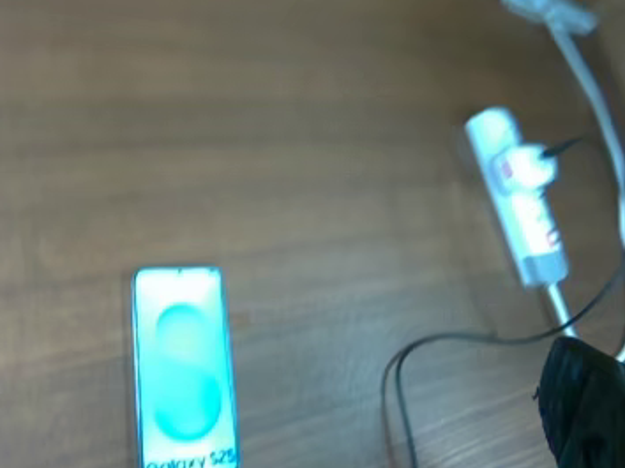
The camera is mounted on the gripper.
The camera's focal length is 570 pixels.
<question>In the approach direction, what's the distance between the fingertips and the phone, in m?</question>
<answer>0.236m</answer>
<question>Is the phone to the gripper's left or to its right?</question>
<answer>left</answer>
